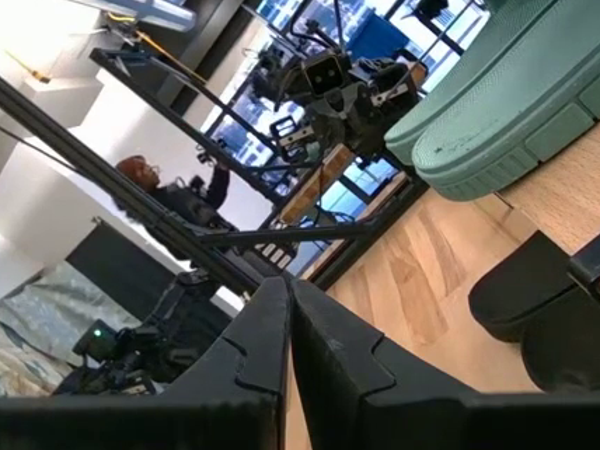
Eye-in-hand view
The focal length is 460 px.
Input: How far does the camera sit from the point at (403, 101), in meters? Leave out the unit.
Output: 0.607
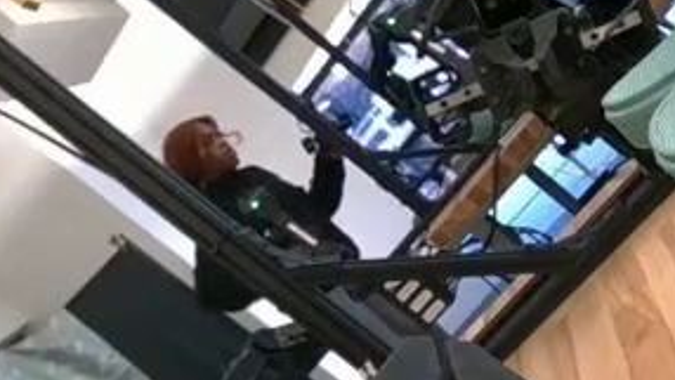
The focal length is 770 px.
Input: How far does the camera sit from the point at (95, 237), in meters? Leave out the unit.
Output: 3.895
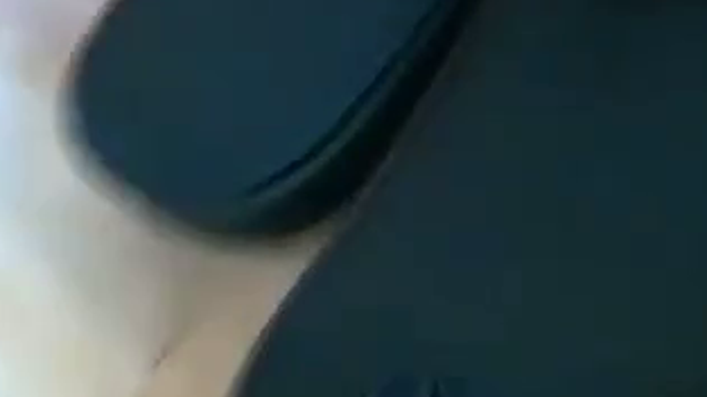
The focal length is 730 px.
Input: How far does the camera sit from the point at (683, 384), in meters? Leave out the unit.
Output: 0.138
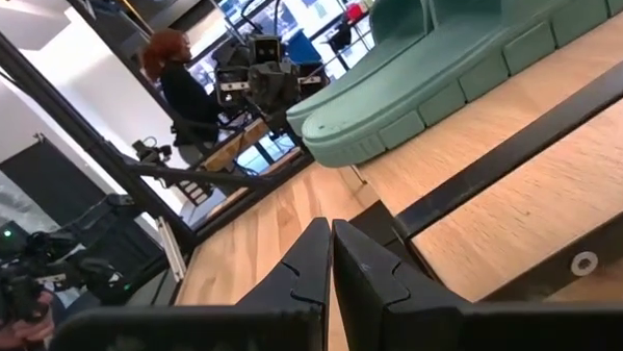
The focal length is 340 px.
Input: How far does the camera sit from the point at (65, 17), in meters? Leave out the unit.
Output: 3.354
